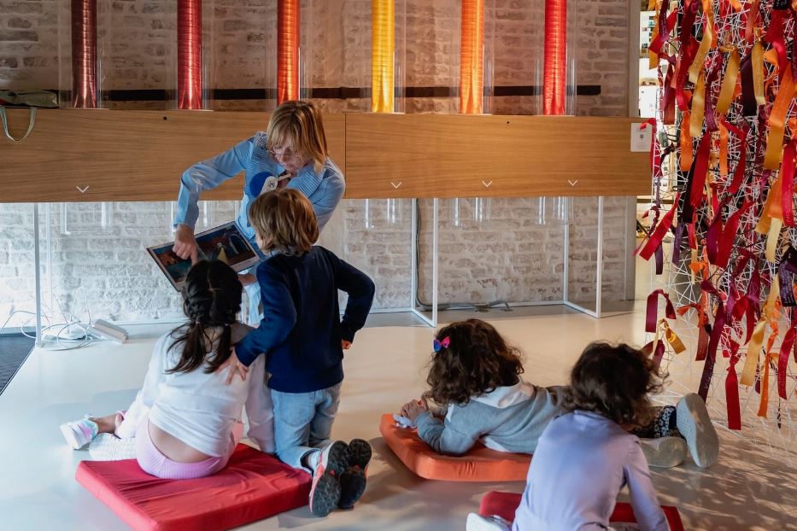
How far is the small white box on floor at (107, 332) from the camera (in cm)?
532.0
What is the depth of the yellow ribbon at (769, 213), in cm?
283.8
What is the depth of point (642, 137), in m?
5.902
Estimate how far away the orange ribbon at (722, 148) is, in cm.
318.4
